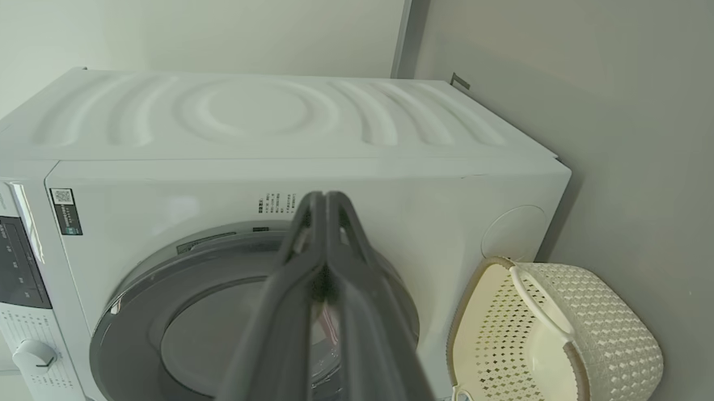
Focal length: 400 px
1. distance from the spot at pixel (183,48) to the spot at pixel (509,250)?
[A] 37.9 centimetres
[B] 71.5 centimetres
[C] 134.7 centimetres
B
2. Which is farther away in this picture, the spot at pixel (652,67) or the spot at pixel (91,36)?
[A] the spot at pixel (652,67)
[B] the spot at pixel (91,36)
B
3. What's the camera's distance to the spot at pixel (183,48)?
[A] 17.5 centimetres
[B] 78.4 centimetres
[C] 37.1 centimetres
B
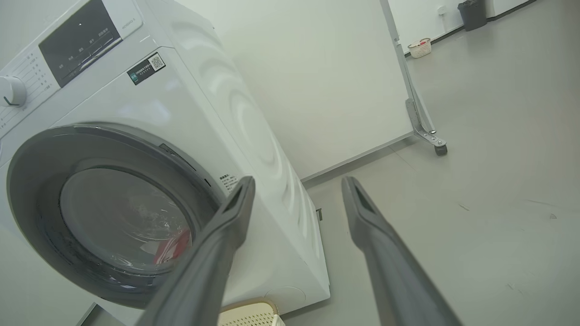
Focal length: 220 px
4. distance from the spot at pixel (41,124) to the spot at pixel (490,275)?
[A] 117.4 centimetres
[B] 81.2 centimetres
B
5. Which is farther away in this picture, the spot at pixel (76,46) or the spot at pixel (247,67)?
[A] the spot at pixel (76,46)
[B] the spot at pixel (247,67)
B
6. What's the camera's distance to the spot at pixel (113,58)?
[A] 30.9 centimetres
[B] 17.2 centimetres
A
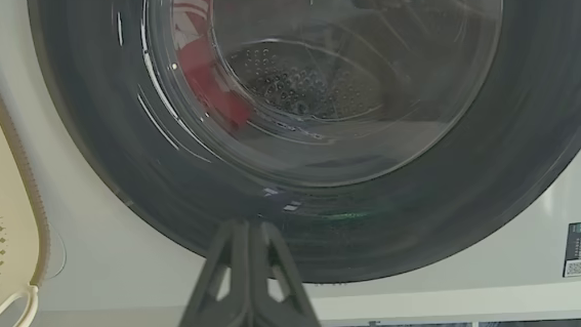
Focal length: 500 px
7. distance from the spot at pixel (165,278) to the spot at pixel (108,201)?
[A] 9.5 centimetres
[B] 66.4 centimetres
[C] 18.2 centimetres
[D] 34.8 centimetres
A
8. Which is farther away in this picture, the spot at pixel (296,226) or the spot at pixel (69,76)?
[A] the spot at pixel (296,226)
[B] the spot at pixel (69,76)
A
9. What's the camera's distance to the spot at pixel (165,278)?
[A] 47.7 centimetres
[B] 103.7 centimetres
[C] 490.2 centimetres
[D] 225.4 centimetres
A
